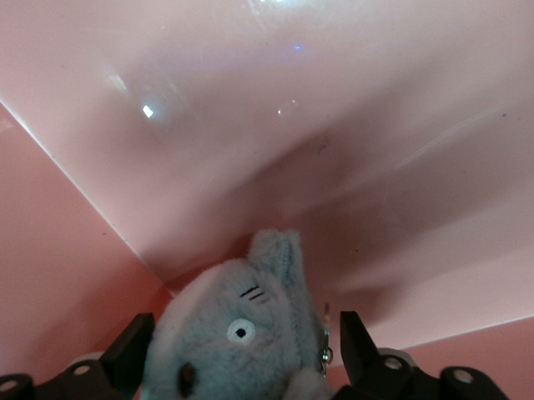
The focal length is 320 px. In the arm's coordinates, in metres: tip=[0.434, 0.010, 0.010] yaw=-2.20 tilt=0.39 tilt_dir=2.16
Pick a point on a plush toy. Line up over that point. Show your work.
Plush toy: pixel (238, 337)
Spot straight below the gripper: (253, 294)
Offset right in the image ≈ 0.003 m
Offset up in the image ≈ 0.026 m (measured in the arm's xy plane; from this camera angle, the point appears below the landing spot)
Image right, in the arm's axes = (cos(yaw), sin(yaw)) = (cos(-2.20), sin(-2.20)) = (-0.589, -0.808)
Image up, in the arm's axes = (-sin(yaw), cos(yaw)) = (0.808, -0.589)
Move = offset right * image right + offset up * image up = 0.003 * (-0.589, -0.808) + 0.026 * (0.808, -0.589) = (0.019, -0.018) m
New position = tip + move = (0.434, 0.010) + (0.019, -0.018) = (0.453, -0.008) m
Distance to move = sqrt(0.019^2 + (-0.018)^2) = 0.026 m
Lined up already (within 0.02 m)? 0.026 >= 0.02, so no
